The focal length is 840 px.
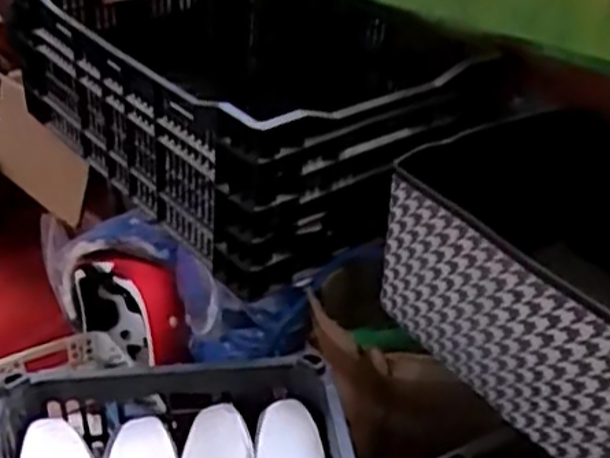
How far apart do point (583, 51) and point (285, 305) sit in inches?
17.74

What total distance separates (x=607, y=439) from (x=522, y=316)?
0.117 m

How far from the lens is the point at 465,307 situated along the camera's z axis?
0.785 m

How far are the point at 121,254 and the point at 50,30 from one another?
0.347 m

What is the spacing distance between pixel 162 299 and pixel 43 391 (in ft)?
1.107

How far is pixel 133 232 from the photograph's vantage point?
121.2 cm

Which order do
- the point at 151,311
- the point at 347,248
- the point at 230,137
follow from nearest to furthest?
the point at 230,137 < the point at 347,248 < the point at 151,311

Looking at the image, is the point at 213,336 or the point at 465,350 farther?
the point at 213,336

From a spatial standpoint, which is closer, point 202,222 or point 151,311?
point 202,222

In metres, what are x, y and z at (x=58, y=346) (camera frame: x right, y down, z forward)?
(-0.358, 0.170, 1.206)

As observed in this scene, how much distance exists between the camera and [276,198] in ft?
2.996

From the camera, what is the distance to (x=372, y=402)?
0.919 m

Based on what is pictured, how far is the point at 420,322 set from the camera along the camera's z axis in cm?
86.3

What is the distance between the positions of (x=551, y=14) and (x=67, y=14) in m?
0.671

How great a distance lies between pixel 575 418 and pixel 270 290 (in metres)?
0.386

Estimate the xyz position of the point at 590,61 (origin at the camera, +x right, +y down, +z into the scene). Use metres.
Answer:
(0.333, -0.197, 0.998)

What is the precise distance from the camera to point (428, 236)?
0.811 meters

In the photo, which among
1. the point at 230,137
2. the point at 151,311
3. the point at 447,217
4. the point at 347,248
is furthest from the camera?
the point at 151,311

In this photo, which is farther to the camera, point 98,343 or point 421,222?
point 98,343

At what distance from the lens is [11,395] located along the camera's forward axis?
2.735 feet

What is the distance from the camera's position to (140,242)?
4.011ft

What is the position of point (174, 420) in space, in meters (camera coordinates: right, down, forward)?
(-0.138, 0.203, 0.887)

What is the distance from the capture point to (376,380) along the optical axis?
0.897m
